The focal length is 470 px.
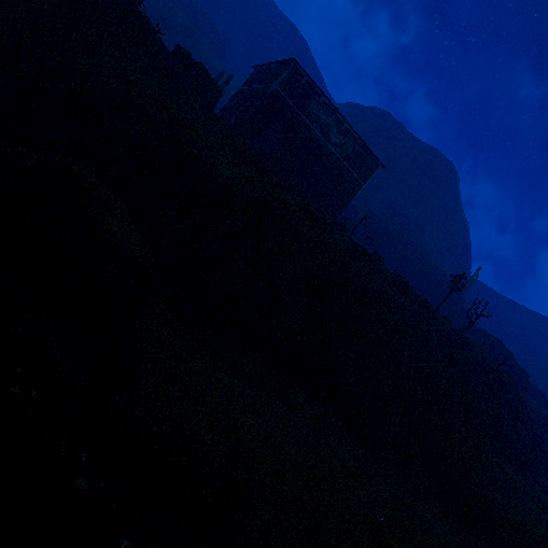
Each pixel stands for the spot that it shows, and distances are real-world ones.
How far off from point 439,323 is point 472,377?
3381 millimetres

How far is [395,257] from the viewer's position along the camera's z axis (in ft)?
165

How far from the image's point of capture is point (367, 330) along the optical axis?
18.3 m

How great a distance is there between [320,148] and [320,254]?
59.0 ft

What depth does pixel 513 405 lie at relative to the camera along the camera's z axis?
81.0 feet

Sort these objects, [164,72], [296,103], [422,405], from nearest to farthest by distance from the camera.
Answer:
[422,405] < [164,72] < [296,103]

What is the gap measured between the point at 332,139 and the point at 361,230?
1987 cm

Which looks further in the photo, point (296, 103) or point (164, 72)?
point (296, 103)

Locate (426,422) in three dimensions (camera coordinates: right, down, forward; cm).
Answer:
(632, 605, 1837)

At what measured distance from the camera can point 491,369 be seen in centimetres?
2543

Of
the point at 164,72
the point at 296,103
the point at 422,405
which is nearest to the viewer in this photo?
the point at 422,405

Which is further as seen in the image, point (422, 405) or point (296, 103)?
point (296, 103)

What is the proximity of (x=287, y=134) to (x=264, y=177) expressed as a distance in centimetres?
1435

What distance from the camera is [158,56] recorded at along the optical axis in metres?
22.7

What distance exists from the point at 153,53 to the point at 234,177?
29.2ft

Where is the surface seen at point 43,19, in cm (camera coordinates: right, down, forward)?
(-683, -778, 1594)

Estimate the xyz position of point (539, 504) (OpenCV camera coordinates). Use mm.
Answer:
(11895, 10283, 19168)

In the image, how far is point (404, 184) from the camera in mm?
67275

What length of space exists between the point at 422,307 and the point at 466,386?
480cm

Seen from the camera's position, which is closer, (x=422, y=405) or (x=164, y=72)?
(x=422, y=405)

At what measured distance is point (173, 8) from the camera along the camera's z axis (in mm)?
60900

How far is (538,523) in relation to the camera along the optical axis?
1442cm

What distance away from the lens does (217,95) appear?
26.9 meters
